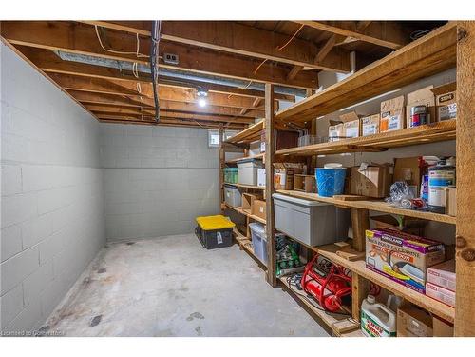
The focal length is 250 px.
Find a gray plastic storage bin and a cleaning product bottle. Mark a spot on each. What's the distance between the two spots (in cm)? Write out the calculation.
Gray plastic storage bin: at (310, 220), depth: about 178.4 cm
Cleaning product bottle: at (377, 319), depth: about 144.0 cm
Offset in the image plane: about 57.7 cm
Depth offset = 178.4 - 144.0 = 34.4 cm
Straight-line distance = sqrt(offset in the image plane^2 + depth offset^2) = sqrt(57.7^2 + 34.4^2) = 67.2 cm
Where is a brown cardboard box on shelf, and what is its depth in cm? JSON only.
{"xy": [421, 101], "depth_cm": 124.5}
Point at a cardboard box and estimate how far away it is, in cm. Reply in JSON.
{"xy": [402, 256], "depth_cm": 130.5}
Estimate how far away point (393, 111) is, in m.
1.36
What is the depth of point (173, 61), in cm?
179.7
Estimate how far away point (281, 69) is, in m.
2.21
